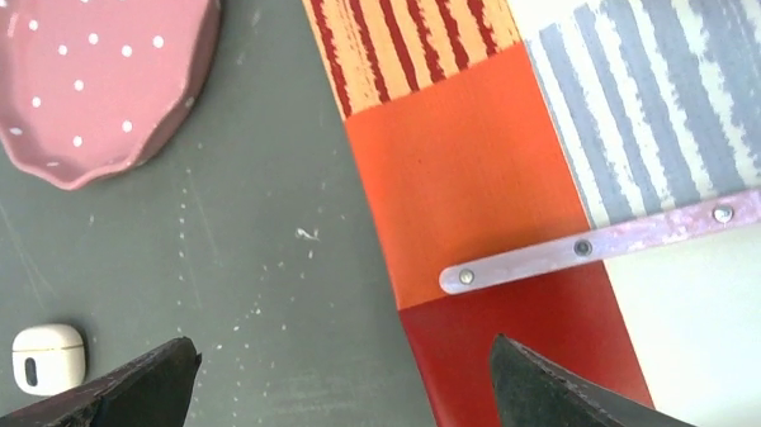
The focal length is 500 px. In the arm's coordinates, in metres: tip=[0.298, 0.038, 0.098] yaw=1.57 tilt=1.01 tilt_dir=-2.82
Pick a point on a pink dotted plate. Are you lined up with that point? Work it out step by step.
Pink dotted plate: pixel (97, 58)
Going straight down, the gripper lands at: (422, 337)
Error right in the picture ≈ -0.204 m
Error up in the picture ≈ 0.165 m
Picture right, in the arm's axes = (cos(yaw), sin(yaw)) = (cos(1.57), sin(1.57)) = (0.001, 1.000)
Picture up, in the arm's axes = (-sin(yaw), cos(yaw)) = (-1.000, 0.001)
Move = error right · picture right + error up · picture up = -0.204 · (0.001, 1.000) + 0.165 · (-1.000, 0.001) = (-0.165, -0.204) m
Goal = tip + move = (0.298, 0.038) + (-0.165, -0.204) = (0.133, -0.166) m
Distance to move = √((-0.165)² + (-0.204)²) = 0.262 m
Lined up (within 0.02 m)? 0.262 ≥ 0.02, so no
